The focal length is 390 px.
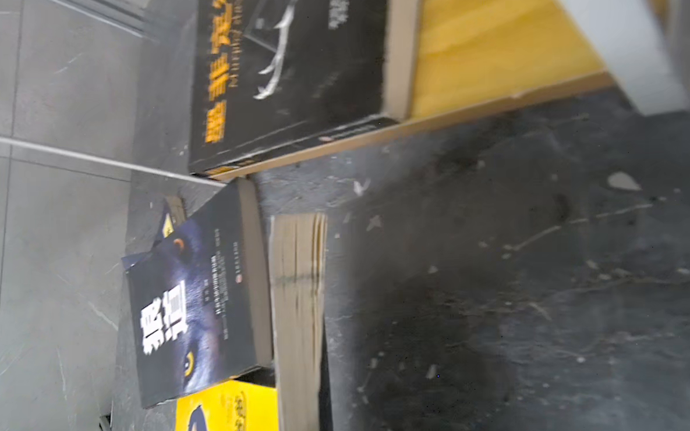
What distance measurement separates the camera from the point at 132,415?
0.525 metres

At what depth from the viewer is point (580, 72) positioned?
0.124 meters

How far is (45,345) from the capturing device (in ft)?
2.100

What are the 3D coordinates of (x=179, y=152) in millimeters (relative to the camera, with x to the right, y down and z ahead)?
(-213, -74, 491)

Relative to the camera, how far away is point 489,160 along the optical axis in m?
0.180

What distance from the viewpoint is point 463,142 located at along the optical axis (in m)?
0.190

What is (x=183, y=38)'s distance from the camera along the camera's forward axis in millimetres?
520

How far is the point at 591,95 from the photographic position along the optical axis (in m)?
0.155

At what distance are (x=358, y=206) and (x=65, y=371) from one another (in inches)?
28.88

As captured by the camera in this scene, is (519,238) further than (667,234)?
Yes

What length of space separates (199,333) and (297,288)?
26.4 cm

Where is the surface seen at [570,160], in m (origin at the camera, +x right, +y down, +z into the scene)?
(0.081, -0.018, 0.157)

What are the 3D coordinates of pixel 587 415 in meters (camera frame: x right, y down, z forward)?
(0.082, 0.065, 0.137)

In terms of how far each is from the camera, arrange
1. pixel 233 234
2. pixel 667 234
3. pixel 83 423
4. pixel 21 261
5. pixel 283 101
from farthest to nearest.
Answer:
pixel 83 423, pixel 21 261, pixel 233 234, pixel 283 101, pixel 667 234

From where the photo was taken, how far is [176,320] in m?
0.348

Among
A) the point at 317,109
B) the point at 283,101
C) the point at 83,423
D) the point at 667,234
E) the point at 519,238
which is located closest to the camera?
the point at 667,234

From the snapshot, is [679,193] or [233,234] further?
[233,234]

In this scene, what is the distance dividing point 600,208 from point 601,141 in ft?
0.073

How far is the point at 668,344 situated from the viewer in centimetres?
12.7

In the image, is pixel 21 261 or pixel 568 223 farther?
pixel 21 261

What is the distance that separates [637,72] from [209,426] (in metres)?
0.341

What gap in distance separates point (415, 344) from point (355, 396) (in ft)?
0.171

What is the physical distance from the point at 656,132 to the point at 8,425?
0.906 meters
